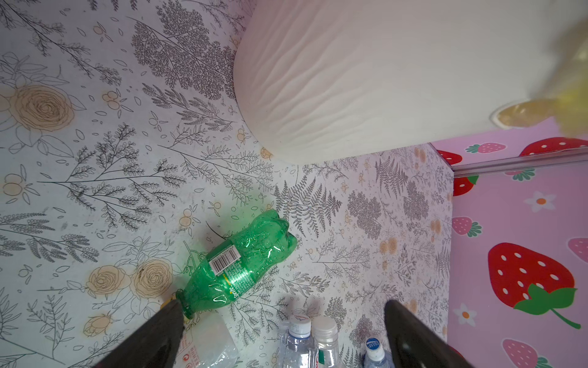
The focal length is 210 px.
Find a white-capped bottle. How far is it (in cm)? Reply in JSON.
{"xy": [299, 348], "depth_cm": 28.7}
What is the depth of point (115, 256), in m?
0.213
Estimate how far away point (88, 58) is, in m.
0.210
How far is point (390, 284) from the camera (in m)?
0.494
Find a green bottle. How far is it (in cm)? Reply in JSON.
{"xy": [237, 262], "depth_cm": 22.5}
